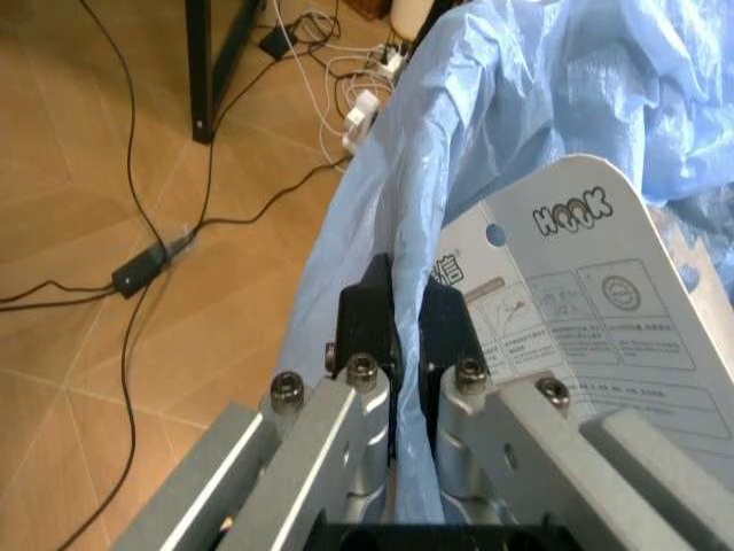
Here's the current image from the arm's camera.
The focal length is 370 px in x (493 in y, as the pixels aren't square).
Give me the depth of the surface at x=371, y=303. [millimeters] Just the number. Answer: 105
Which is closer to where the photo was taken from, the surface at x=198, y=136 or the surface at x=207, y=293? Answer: surface at x=207, y=293
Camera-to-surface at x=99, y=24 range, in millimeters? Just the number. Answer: 1265
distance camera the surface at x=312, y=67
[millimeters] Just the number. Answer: 1531
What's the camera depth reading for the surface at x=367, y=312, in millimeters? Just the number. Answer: 104
